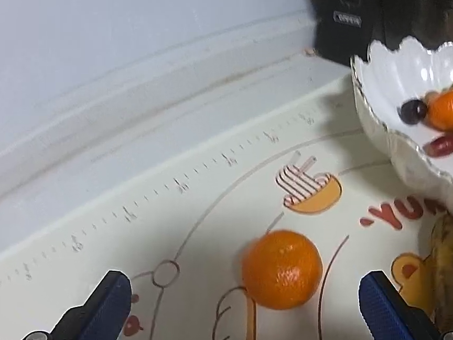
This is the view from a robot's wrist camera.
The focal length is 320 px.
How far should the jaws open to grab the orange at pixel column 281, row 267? 4.4 cm.
